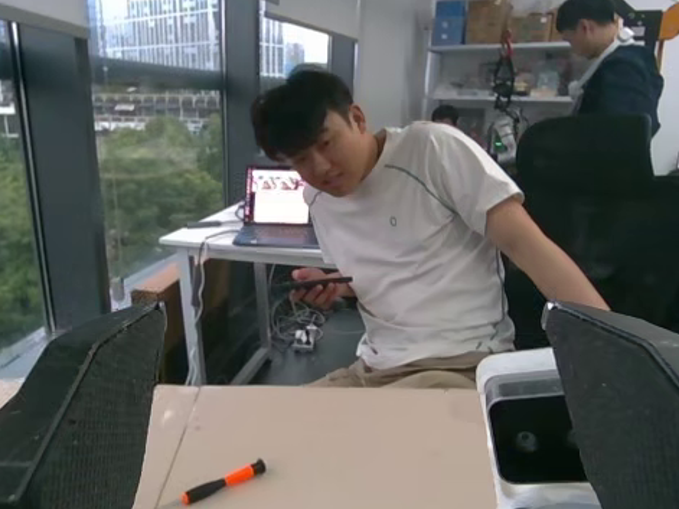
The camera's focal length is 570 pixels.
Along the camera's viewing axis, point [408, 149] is 45.6 inches out.
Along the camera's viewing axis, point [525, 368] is 7.9 inches out.
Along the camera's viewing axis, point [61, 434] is 2.4 inches out.
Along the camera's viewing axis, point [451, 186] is 43.7 inches out.
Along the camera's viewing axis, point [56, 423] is 2.4 inches out.
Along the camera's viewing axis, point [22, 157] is 56.9 inches out.
